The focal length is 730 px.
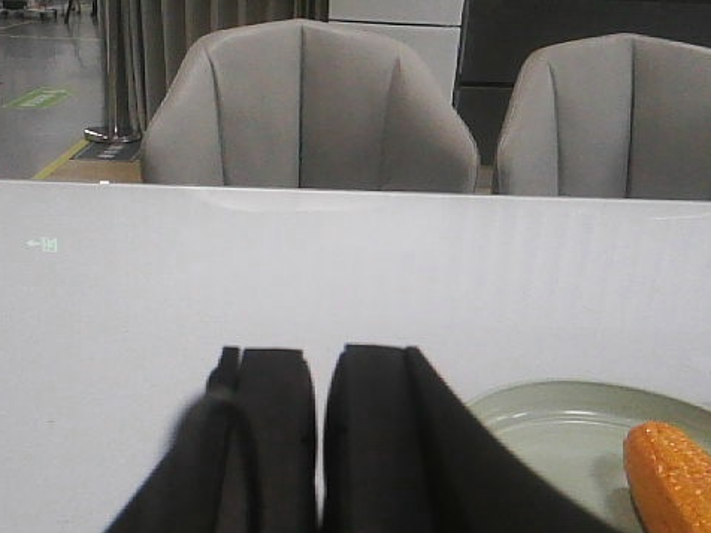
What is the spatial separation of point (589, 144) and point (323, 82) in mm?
441

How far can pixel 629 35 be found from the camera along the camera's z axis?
1.240 m

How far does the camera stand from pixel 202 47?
43.92 inches

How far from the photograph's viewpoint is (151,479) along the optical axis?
0.265 ft

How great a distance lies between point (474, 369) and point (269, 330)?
0.153m

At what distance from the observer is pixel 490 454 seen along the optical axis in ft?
0.276

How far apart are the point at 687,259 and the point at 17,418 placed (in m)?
0.616

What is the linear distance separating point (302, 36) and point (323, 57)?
5.0 centimetres

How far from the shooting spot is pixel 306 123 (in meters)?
1.165

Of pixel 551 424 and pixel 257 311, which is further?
pixel 257 311

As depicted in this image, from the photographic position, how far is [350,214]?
2.663 ft

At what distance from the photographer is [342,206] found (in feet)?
2.727

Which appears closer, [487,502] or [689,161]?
[487,502]

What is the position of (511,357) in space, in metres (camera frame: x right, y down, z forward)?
(0.112, 0.065, 0.539)

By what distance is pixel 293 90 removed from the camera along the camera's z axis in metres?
1.154

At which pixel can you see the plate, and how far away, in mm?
(557, 429), 437 mm

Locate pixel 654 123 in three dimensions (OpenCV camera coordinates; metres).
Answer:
(0.484, -0.233, 1.207)

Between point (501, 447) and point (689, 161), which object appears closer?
point (501, 447)
